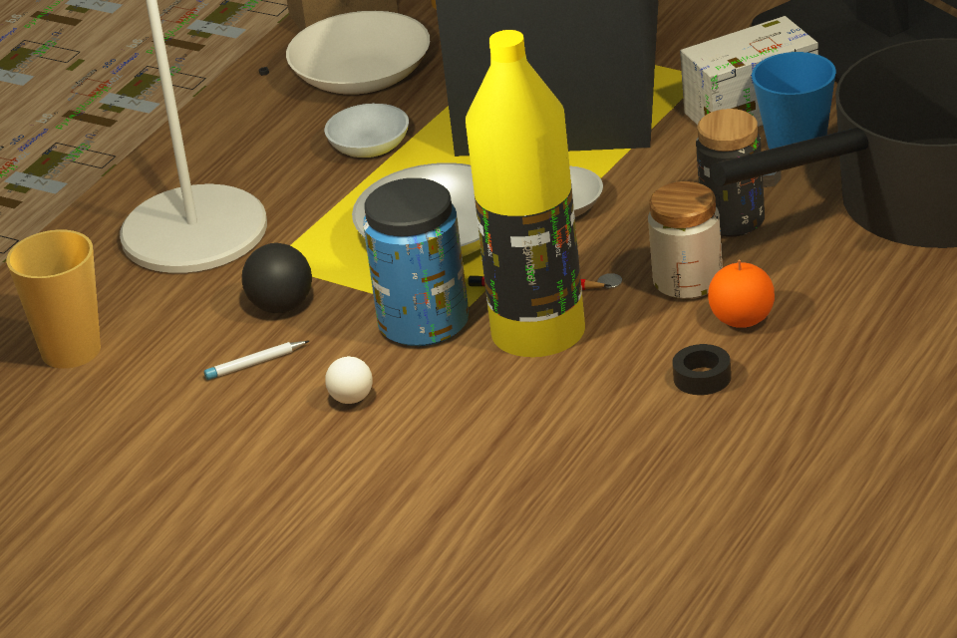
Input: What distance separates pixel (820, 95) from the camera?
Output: 9.5 ft
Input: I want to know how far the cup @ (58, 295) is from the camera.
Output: 8.9 ft
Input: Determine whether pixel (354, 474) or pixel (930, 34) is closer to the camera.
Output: Pixel (354, 474)
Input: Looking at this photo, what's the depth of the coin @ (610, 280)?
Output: 9.2 ft
